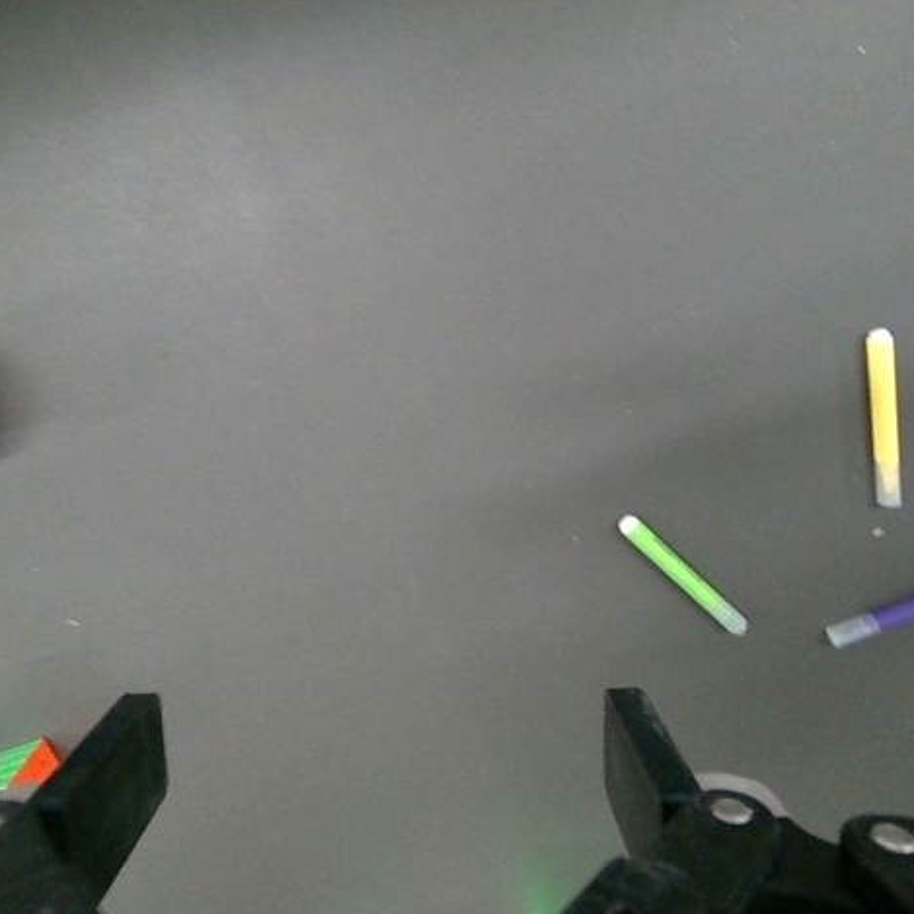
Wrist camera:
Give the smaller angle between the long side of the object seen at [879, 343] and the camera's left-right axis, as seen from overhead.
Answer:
77°.
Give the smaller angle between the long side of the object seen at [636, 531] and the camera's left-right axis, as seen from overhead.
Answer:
43°.
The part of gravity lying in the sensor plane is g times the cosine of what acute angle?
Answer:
74°.
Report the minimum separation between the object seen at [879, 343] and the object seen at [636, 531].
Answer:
131 mm.
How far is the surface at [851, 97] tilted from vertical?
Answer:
90°.
